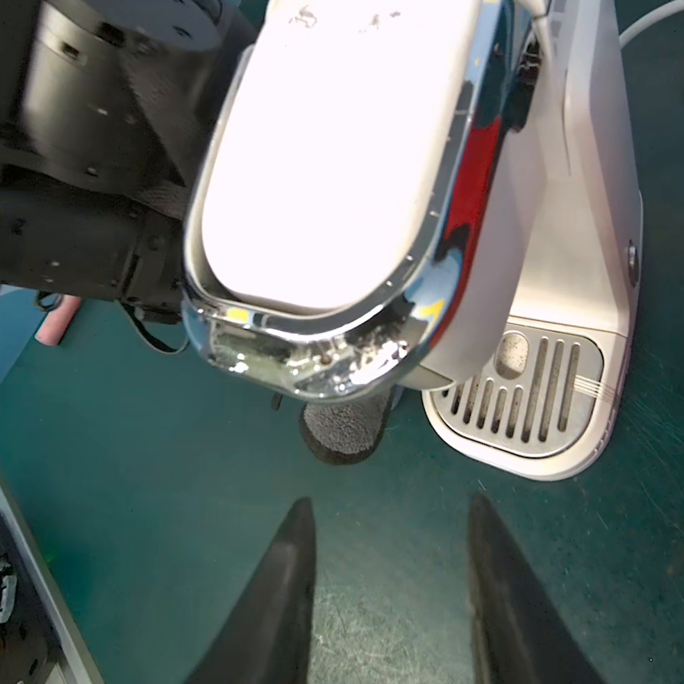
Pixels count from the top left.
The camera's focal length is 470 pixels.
How far apart are the fingertips and the cream-white coffee machine @ column 348, row 126 (inches)? A rough figure will do.
~4 inches.
